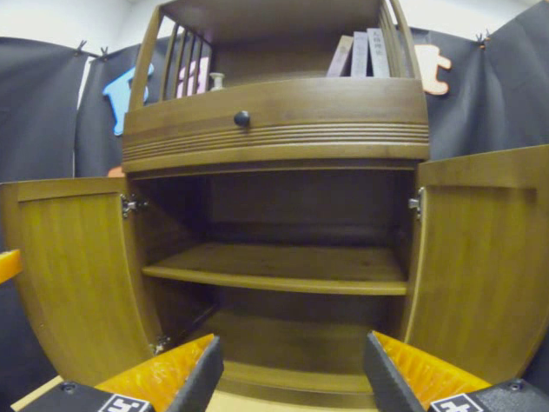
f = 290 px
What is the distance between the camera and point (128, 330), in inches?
It's roughly 18.9 in from the lens.
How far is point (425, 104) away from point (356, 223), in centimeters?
About 47.0 cm, straight-line.
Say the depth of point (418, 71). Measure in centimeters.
Somewhere near 36.8 cm.
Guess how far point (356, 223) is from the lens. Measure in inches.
Close to 30.1 in.
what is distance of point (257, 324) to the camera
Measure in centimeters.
Somewhere near 77.7 cm.
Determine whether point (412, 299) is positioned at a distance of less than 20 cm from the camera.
No
